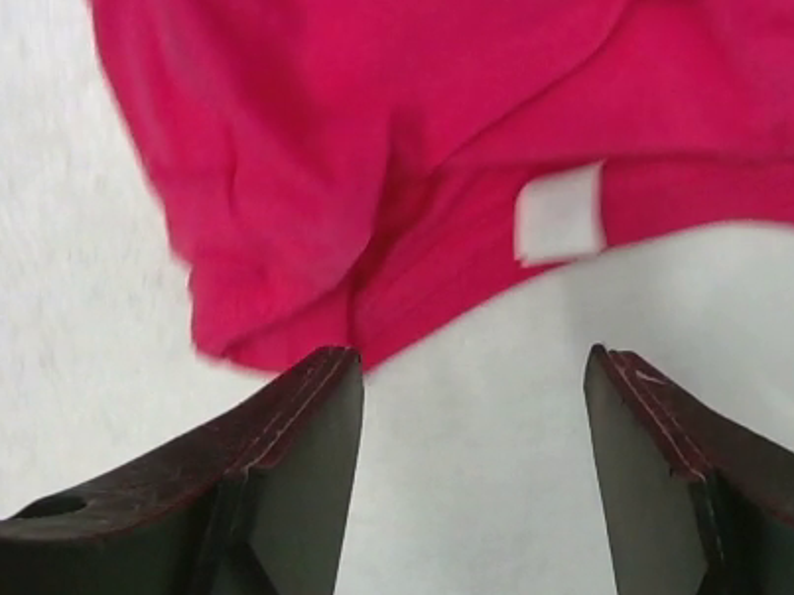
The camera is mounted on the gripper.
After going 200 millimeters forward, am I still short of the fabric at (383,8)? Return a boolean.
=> false
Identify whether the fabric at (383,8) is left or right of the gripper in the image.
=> left
